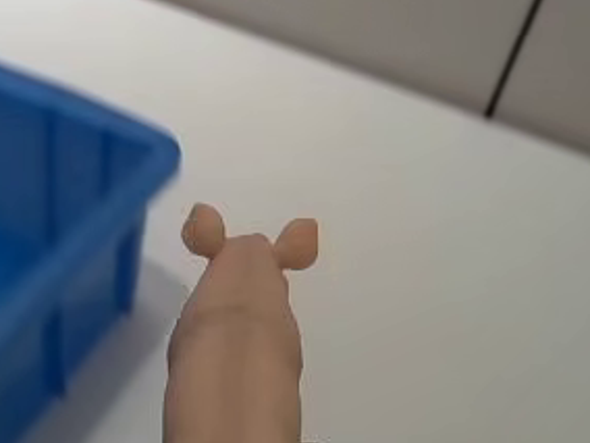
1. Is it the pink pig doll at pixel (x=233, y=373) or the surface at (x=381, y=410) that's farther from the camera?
The surface at (x=381, y=410).
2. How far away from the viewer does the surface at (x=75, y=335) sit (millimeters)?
268 mm.
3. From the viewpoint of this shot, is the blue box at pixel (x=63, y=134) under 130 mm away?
No.
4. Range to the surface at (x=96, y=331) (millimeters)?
287 mm.
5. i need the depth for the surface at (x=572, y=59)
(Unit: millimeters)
456 mm.
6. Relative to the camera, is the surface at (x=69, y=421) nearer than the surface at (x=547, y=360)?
Yes.
